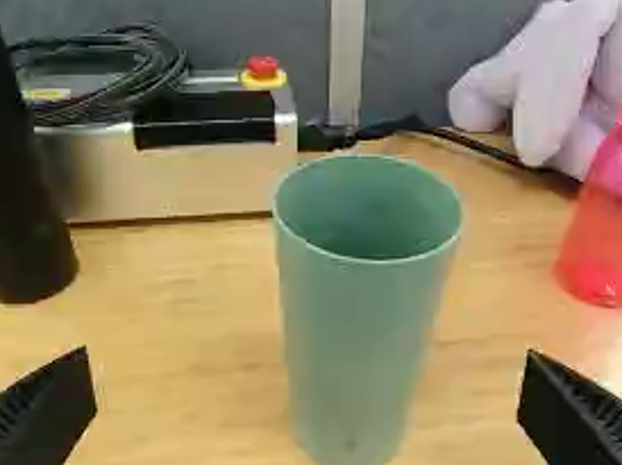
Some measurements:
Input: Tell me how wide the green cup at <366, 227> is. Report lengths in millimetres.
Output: About 74 mm
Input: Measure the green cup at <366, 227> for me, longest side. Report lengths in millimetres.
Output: About 178 mm
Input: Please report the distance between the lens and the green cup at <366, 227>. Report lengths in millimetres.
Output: About 304 mm
